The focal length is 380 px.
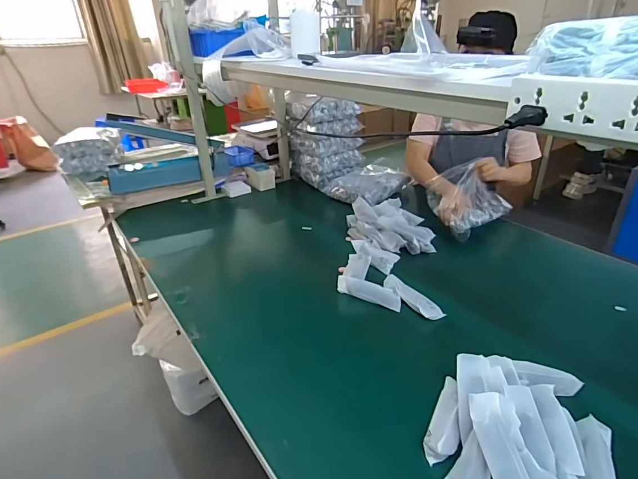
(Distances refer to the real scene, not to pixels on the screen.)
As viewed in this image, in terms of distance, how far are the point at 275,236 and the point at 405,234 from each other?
25.19 inches

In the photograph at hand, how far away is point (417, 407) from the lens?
0.654 m

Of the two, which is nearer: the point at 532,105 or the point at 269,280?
the point at 532,105

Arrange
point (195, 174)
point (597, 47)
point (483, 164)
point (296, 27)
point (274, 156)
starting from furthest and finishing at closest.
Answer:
point (274, 156) > point (195, 174) > point (483, 164) > point (296, 27) > point (597, 47)

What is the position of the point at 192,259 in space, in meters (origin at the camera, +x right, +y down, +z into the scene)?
(-0.490, 0.079, 1.499)

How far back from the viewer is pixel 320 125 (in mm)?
1400

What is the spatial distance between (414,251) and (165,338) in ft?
3.046

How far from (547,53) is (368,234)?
719mm

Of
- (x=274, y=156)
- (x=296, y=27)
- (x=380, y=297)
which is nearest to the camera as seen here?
(x=380, y=297)

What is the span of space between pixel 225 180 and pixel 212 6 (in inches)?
23.42

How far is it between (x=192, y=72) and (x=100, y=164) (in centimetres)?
65.8

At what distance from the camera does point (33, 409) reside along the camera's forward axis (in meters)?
1.515

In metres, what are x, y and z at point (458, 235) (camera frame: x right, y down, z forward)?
(0.407, -0.013, 1.104)

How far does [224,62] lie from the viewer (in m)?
1.063

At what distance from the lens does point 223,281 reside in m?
1.536

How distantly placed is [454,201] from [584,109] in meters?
0.773

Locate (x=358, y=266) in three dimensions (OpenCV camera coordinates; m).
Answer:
(0.101, 0.068, 0.987)

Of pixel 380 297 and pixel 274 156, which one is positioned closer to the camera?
pixel 380 297

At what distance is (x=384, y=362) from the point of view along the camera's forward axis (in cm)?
85.4

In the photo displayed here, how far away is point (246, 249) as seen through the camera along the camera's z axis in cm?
155.4

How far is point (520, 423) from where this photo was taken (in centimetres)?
54.7

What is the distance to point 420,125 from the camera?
4.523 feet
